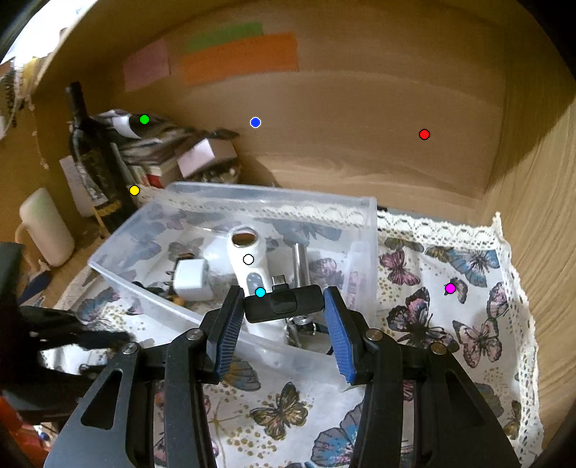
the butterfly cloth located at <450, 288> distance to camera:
19 cm
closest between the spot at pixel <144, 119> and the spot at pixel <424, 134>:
the spot at pixel <424, 134>
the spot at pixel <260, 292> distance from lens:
19 cm
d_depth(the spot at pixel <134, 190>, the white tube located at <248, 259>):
11 cm
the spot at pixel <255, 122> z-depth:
32 cm
